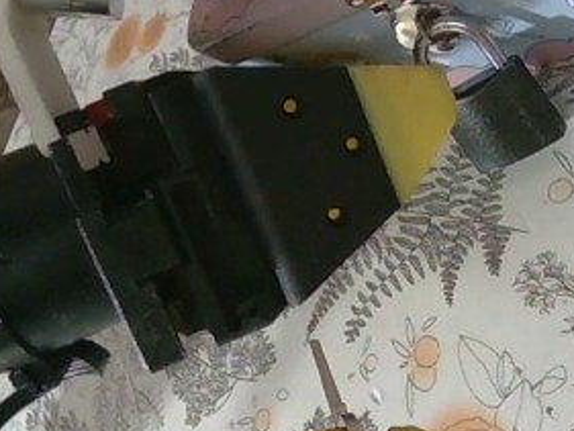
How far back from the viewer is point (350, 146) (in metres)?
0.200

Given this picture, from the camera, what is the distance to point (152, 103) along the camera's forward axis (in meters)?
0.185

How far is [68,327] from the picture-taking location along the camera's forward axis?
21.6 cm

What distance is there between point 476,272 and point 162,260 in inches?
4.28

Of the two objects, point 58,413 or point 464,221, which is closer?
point 464,221

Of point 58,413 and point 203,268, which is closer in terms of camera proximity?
point 203,268

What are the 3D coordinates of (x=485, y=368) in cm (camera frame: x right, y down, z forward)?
(5.9, 4.6, 23.7)

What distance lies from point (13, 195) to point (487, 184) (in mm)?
143

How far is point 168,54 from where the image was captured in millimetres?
471

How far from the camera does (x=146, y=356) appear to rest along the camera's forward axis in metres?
0.191

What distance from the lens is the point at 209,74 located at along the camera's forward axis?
0.612ft

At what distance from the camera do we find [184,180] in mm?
186

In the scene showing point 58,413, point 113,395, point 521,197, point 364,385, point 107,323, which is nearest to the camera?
point 107,323

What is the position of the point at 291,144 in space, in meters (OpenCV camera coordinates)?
(0.001, -0.017, 0.191)

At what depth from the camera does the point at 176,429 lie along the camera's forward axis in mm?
347

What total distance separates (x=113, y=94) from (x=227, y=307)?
2.22 inches

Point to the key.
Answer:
(327,382)

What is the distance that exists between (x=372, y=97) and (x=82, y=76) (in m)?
0.401
